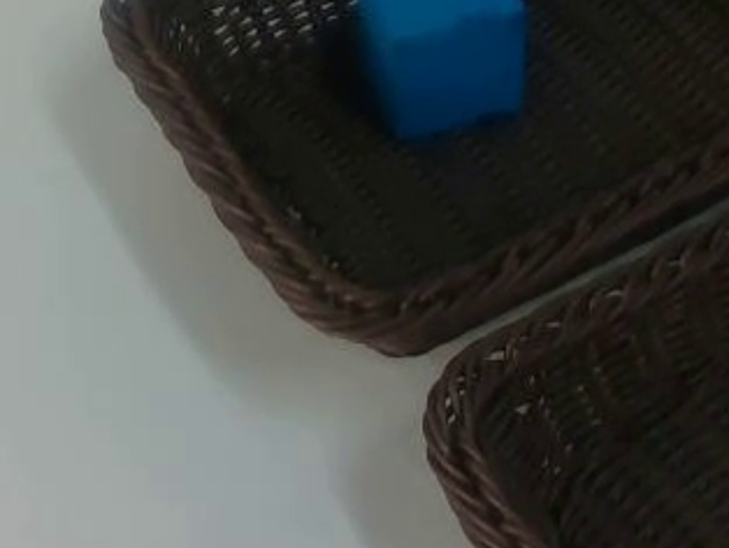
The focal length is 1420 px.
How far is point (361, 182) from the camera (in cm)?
53.2
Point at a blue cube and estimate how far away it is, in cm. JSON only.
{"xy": [442, 33], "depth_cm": 50.3}
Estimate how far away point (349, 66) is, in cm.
56.5
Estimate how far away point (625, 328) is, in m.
0.453
